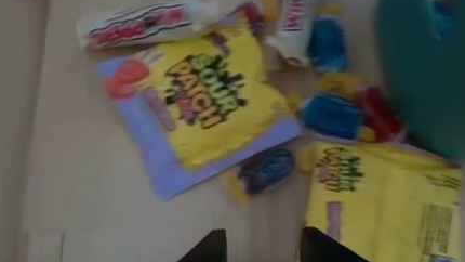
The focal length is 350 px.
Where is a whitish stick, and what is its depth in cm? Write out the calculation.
Pixel: (147, 25)
Edge pixels: (80, 38), (217, 10)
Size in the image = sqrt((217 - 80)^2 + (38 - 10)^2) = 140 px
True size ≈ 7.6 cm
Distance from the camera = focal length * true size / size in the image = 350 * 7.6 / 140 = 19.0 cm
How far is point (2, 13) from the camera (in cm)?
19.9
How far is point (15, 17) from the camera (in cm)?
19.8
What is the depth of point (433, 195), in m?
0.17
